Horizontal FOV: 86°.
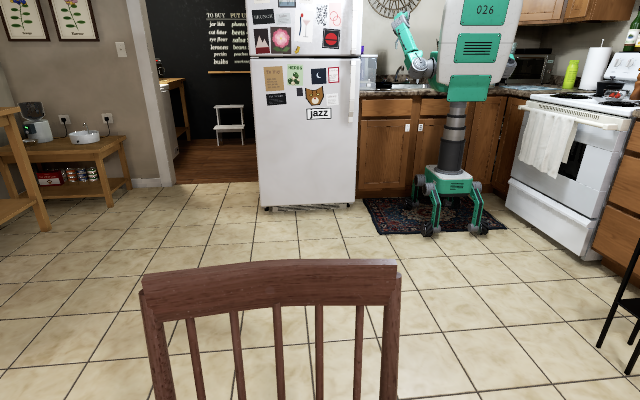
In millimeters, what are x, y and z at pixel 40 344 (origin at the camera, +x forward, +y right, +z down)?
(1517, -1223, 632)

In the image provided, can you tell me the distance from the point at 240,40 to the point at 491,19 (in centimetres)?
359.3

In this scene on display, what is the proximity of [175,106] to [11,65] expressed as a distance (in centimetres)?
218.9

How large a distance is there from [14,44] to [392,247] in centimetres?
330.7

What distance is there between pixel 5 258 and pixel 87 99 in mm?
1455

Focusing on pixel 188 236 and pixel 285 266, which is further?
pixel 188 236

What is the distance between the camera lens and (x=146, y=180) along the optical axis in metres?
3.26

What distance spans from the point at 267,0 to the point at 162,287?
2.15 m

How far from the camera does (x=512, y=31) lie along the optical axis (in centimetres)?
200.3

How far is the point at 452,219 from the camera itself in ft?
8.64

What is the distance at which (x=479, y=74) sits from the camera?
6.908 ft

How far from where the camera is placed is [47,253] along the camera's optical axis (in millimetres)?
2207

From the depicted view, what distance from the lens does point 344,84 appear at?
2395mm

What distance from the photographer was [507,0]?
75.56 inches

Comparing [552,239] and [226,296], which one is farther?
[552,239]

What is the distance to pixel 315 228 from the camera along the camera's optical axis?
2.52 m

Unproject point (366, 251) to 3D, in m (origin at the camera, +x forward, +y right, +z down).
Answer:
(2.222, 0.298, 0.330)

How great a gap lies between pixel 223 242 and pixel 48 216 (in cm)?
152.8

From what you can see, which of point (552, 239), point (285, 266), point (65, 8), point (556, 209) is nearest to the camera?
point (285, 266)

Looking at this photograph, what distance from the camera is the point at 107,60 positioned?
285.2cm

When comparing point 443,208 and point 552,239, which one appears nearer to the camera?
point 552,239

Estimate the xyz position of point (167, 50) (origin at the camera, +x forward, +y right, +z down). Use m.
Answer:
(4.641, -2.041, -2.001)

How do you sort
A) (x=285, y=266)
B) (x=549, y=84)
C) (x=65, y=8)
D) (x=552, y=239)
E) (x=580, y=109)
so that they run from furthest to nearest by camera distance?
(x=549, y=84)
(x=65, y=8)
(x=552, y=239)
(x=580, y=109)
(x=285, y=266)
